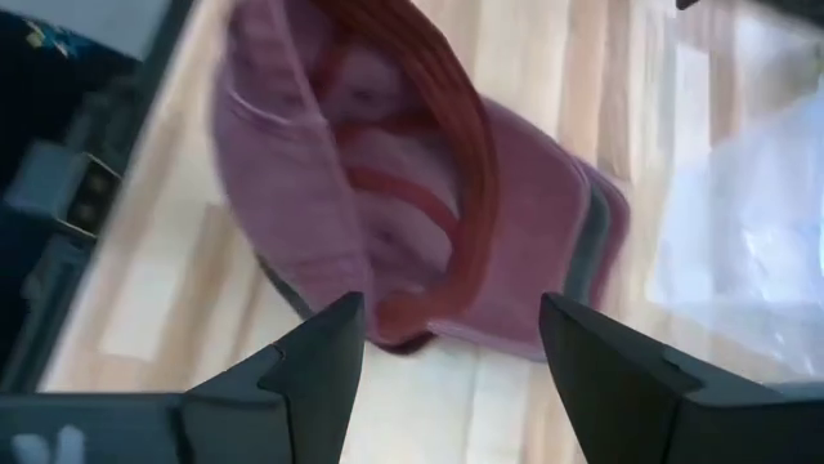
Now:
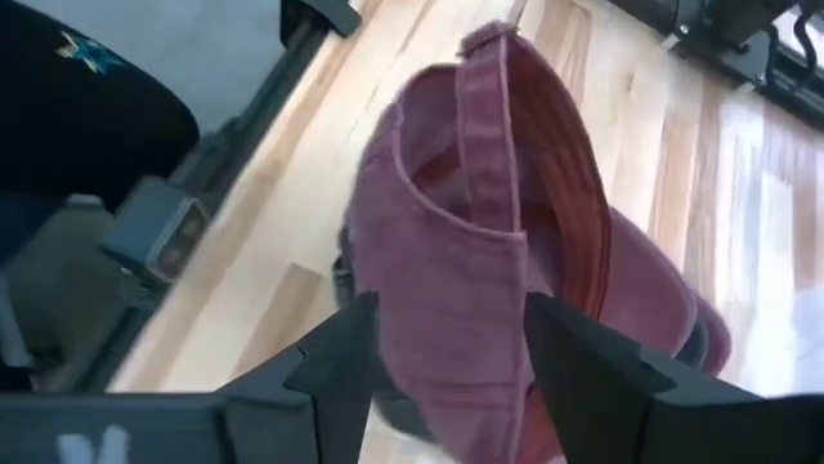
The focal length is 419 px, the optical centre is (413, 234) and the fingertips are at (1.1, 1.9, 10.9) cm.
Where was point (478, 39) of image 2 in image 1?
out of view
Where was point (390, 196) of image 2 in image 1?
[227, 110]
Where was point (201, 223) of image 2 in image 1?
[111, 180]
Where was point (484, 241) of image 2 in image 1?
[297, 132]
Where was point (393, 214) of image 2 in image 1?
[233, 127]
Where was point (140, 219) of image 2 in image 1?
[41, 181]
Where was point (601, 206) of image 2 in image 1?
[475, 100]
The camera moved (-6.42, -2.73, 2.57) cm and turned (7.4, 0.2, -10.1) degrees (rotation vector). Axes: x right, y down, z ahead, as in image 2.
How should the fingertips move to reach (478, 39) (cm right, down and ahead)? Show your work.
In image 1: out of view, so can't triangulate
Depth by eye ~ 14.7 cm
Right of the camera = (x - centre x) * depth / focal length = (478 - 413) * 14.7 / 419 = 2.3 cm
Down from the camera = (y - centre y) * depth / focal length = (39 - 234) * 14.7 / 419 = -6.8 cm
From the fingertips = (right, down, depth) - fingertips = (2.3, -6.8, 14.7) - (1.1, 1.9, 10.9) = (1.2, -8.7, 3.8) cm
Between the fingers? no
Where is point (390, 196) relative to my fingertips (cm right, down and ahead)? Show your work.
In image 1: (227, 110)
Lens distortion: small
Corrected for the turn = (227, 110) rotated by (-7.4, -0.2, 10.1) degrees = (251, 137)
Shift in x = 251 - 390 = -139 px
Pixels from centre = 251 - 413 = -162 px
Depth = (focal length * move right - pixels from centre * move ahead) / shift = (419 * (-6.42) - (-162) * 2.57) / (-139) = (-2689.98 - (-416.34)) / (-139) = -2273.64 / (-139) = 16.4 cm
Right of the camera = (x - centre x) * depth / focal length = (390 - 413) * 16.4 / 419 = -0.9 cm
Down from the camera = (y - centre y) * depth / focal length = (196 - 234) * 16.4 / 419 = -1.5 cm
From the fingertips = (right, down, depth) - fingertips = (-0.9, -1.5, 16.4) - (1.1, 1.9, 10.9) = (-2.0, -3.4, 5.5) cm
Between the fingers? no
